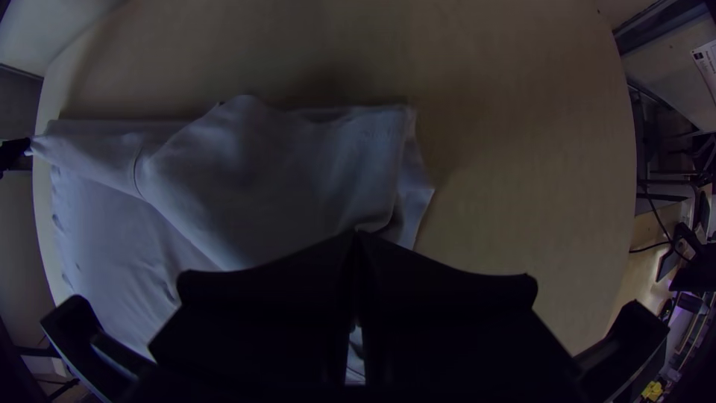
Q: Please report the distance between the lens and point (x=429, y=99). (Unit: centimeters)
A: 19.0 centimeters
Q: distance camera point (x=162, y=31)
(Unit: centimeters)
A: 19.8 centimeters
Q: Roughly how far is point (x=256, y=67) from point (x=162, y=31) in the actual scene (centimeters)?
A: 15.7 centimeters
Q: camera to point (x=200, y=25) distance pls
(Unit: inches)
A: 7.7 inches
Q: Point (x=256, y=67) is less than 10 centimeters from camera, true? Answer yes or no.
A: no
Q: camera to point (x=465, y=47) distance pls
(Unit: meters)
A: 0.189 meters
